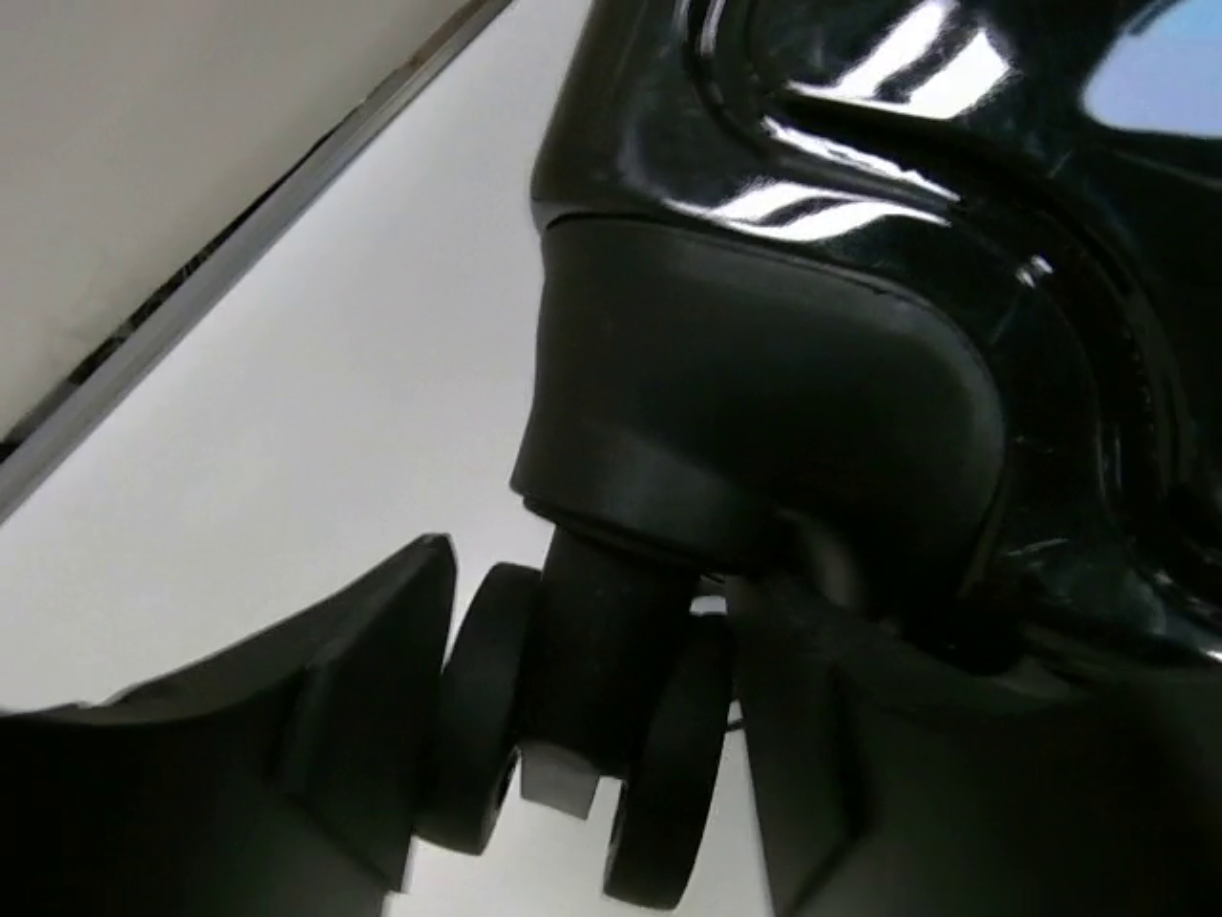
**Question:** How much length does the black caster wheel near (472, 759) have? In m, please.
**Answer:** About 0.050 metres.

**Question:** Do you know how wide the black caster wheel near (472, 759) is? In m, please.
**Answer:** About 0.013 metres.

